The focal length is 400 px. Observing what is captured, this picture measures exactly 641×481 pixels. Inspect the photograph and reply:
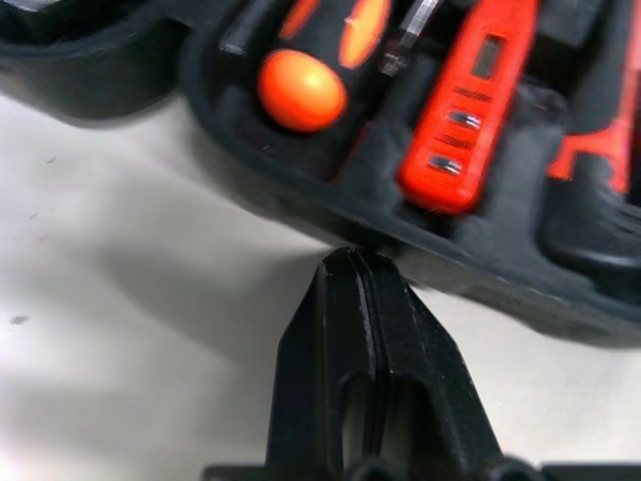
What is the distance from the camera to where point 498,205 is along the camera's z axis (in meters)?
0.086

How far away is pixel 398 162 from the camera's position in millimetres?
91

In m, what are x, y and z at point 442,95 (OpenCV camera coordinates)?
(0.030, -0.036, 0.098)

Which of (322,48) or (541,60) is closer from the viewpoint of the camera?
(322,48)

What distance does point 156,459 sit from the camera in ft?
0.273

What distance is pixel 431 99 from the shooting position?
0.101 meters

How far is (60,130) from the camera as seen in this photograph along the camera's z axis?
0.354ft

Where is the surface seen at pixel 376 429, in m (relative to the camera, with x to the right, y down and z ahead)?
(0.009, 0.029, 0.061)

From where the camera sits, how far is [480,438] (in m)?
0.053

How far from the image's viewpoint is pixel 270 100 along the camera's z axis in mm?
96

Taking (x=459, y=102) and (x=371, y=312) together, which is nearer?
(x=371, y=312)

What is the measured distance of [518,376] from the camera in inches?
3.71

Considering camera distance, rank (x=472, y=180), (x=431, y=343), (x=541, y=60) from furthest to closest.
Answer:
1. (x=541, y=60)
2. (x=472, y=180)
3. (x=431, y=343)

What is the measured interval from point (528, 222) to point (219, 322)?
0.073m

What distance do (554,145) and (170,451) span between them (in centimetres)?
11.4

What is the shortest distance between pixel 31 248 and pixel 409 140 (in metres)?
0.096

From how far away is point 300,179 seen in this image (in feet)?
0.264

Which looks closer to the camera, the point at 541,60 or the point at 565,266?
the point at 565,266

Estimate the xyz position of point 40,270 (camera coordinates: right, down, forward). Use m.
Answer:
(-0.068, 0.007, 0.096)

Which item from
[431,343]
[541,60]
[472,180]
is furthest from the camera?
[541,60]

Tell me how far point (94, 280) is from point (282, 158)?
5.4 centimetres

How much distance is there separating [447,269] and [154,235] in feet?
0.231

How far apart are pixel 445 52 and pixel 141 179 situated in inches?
3.59
